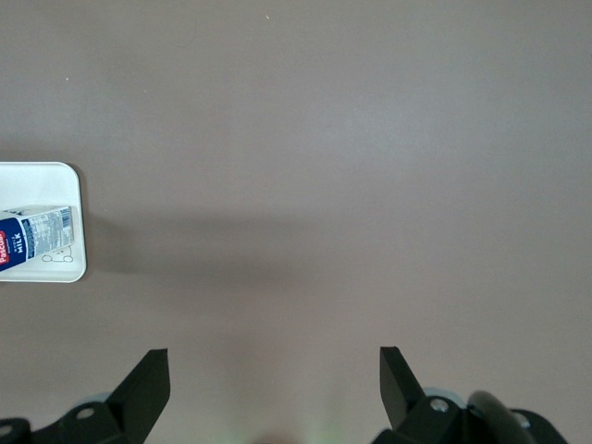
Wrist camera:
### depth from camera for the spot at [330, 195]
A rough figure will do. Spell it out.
sixty-two centimetres

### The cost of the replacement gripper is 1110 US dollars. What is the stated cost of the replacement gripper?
The stated cost of the replacement gripper is 1110 US dollars.

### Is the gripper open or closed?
The gripper is open.

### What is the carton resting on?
A white tray.

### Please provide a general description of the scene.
A plain, greyish surface fills most of the view, with two black gripper fingers visible along the bottom edge. At the left edge, a white tray that is partly out of frame holds a blue and white carton lying on its side.

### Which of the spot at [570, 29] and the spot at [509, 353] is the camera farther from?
the spot at [509, 353]

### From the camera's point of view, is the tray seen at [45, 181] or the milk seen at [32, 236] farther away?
the tray

